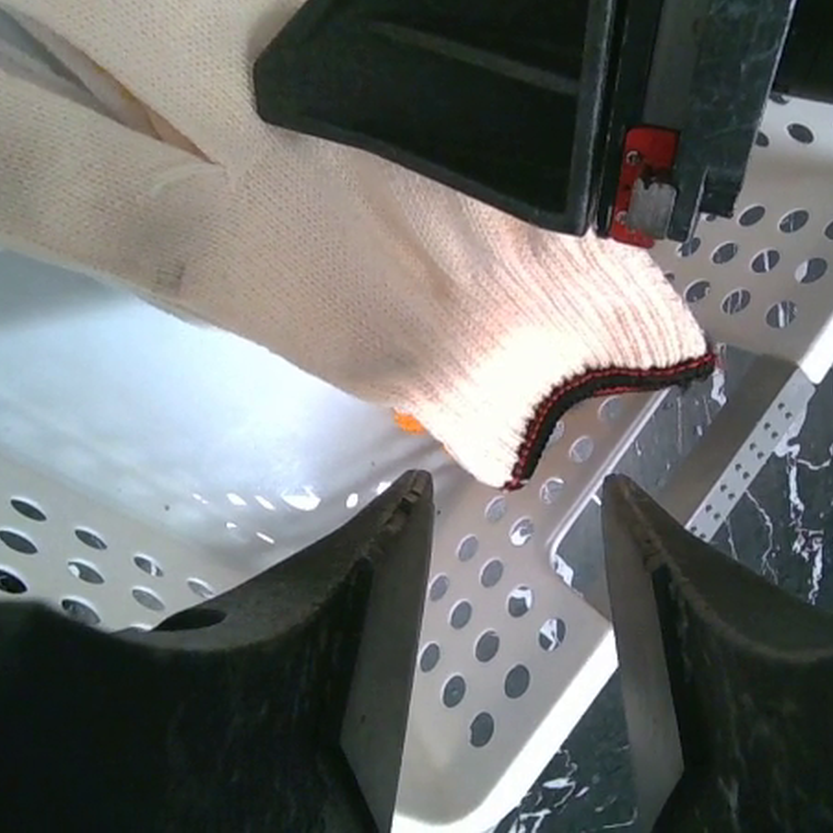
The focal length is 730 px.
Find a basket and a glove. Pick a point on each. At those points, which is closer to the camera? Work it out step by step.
Basket: at (139, 459), depth ≈ 18.9 cm
Glove: at (454, 316), depth ≈ 15.5 cm
Depths: 15.5 < 18.9
Answer: glove
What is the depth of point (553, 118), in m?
0.123
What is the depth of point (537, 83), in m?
0.120
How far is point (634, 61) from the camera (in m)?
0.102
